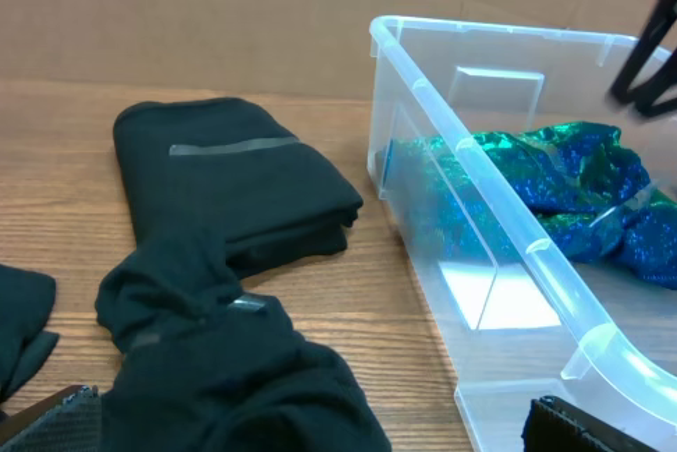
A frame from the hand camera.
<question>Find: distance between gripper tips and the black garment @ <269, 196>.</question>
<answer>0.246 m</answer>
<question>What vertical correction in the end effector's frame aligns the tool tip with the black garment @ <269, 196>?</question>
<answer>0.035 m down</answer>
